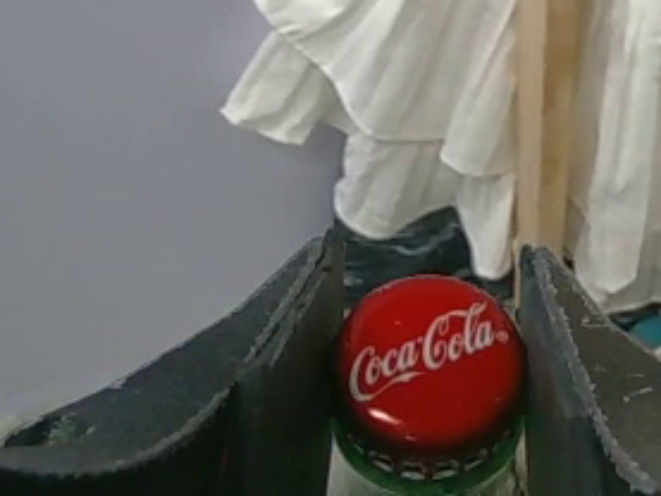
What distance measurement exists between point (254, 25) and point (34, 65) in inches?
5.19

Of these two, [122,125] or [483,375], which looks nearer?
[483,375]

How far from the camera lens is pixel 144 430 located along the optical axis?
0.260ft

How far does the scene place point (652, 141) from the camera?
45.1 cm

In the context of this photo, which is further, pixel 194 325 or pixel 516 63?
pixel 194 325

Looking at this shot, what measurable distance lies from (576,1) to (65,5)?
0.985 feet

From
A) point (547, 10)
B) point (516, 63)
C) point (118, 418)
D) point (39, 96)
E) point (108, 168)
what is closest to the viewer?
point (118, 418)

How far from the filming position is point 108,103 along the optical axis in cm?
61.1

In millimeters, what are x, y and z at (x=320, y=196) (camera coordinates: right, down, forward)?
(-6, -39, 700)

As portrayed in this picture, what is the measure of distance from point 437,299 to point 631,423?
0.043 m

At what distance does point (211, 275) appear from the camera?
73.7 cm

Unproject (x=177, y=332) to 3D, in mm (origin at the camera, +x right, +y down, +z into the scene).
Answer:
(-117, 65, 775)

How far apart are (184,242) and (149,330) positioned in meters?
0.096

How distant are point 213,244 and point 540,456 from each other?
68.8 cm

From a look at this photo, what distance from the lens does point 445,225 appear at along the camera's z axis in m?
0.701

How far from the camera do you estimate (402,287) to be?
0.123 metres

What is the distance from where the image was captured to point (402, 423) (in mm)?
80

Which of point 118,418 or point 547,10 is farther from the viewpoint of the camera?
point 547,10

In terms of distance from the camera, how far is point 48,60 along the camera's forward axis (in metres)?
0.583

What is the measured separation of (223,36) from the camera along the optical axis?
58.7 cm

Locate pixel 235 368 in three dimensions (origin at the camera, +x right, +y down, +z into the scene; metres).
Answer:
(-0.009, 0.011, 0.092)

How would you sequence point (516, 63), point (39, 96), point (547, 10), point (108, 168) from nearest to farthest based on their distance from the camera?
point (547, 10), point (516, 63), point (39, 96), point (108, 168)

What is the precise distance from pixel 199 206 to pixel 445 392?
0.607 m
